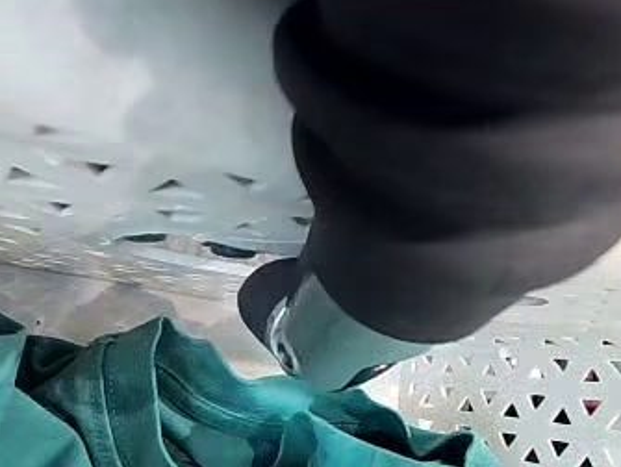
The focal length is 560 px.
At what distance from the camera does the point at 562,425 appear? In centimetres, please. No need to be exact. 21 cm
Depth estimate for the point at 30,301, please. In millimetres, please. 192 mm
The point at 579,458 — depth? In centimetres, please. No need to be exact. 20 cm
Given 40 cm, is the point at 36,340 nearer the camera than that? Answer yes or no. Yes
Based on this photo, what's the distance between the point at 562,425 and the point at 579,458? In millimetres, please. 12 mm
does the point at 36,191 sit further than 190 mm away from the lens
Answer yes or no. No
